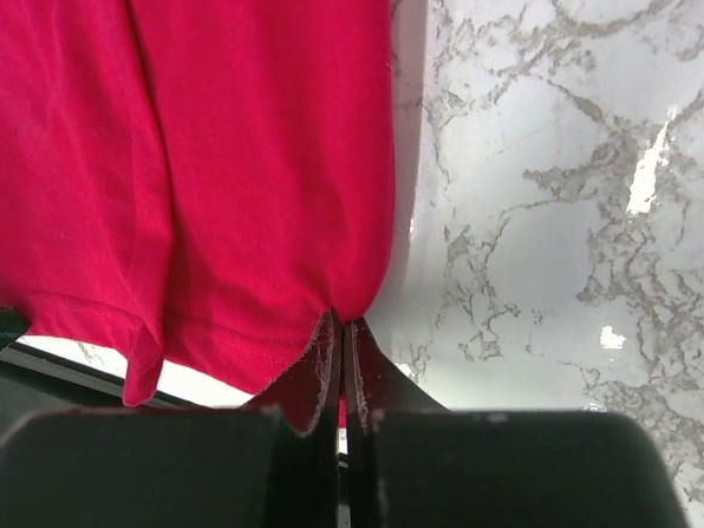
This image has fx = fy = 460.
What is the depth value of point (189, 98)? Answer in cm. A rough figure will do.
about 14 centimetres
For this image, determine the depth of point (656, 404). Answer in cm. A rough figure will do.
about 12 centimetres
How much farther into the scene does point (59, 118) lie than point (475, 217)? Answer in cm. A rough figure will do.
about 4 centimetres
What's the camera depth reading for point (452, 397)? Answer in cm. A rough figure will do.
about 15 centimetres
distance from point (189, 98) to point (656, 404)? Answer in cm. A rough figure will do.
about 16 centimetres
Say the depth of point (408, 358). Answer in cm. A rough figure will do.
about 15 centimetres
Is point (220, 131) less than 30 centimetres out from the lens?
yep
Point (475, 217) from point (220, 131), distance? Answer in cm. A rough figure will do.
about 8 centimetres
